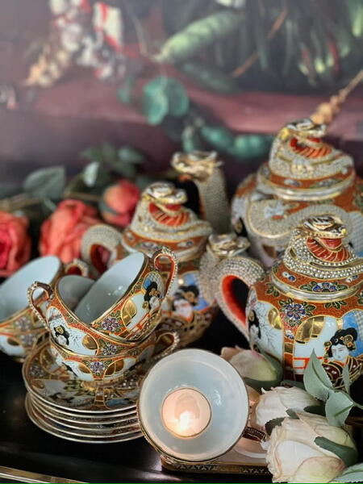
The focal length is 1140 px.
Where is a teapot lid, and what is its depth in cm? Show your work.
Location: (305, 164)
Edges: (262, 165), (354, 170)
Span in pixels = √((354 - 262)² + (170 - 165)²) = 92 px
Physical span ≈ 10.6 cm
Depth = focal length × physical span / span in pixels = 1140 × 10.6 / 92 = 131.3 cm
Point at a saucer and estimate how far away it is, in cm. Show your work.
Location: (76, 390)
Edges: (22, 372), (134, 404)
Span in pixels = √((134 - 22)² + (404 - 372)²) = 116 px
Physical span ≈ 12.4 cm
Depth = focal length × physical span / span in pixels = 1140 × 12.4 / 116 = 121.9 cm
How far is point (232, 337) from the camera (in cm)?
135.6
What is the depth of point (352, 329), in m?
1.142
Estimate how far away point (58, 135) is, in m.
1.729
